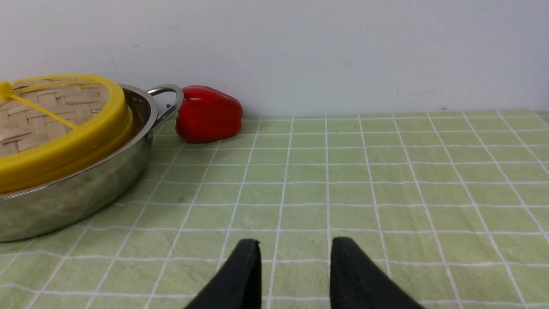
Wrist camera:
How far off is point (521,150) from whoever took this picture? 47.2 cm
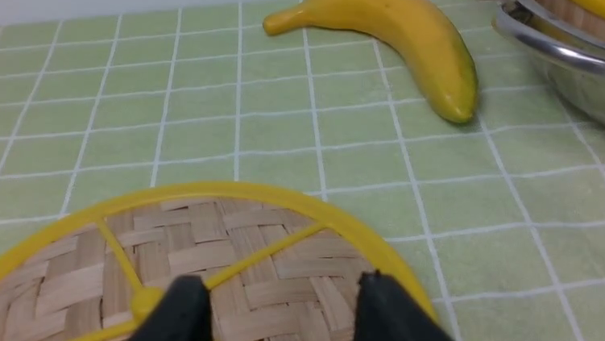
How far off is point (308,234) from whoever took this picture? 32.8 cm
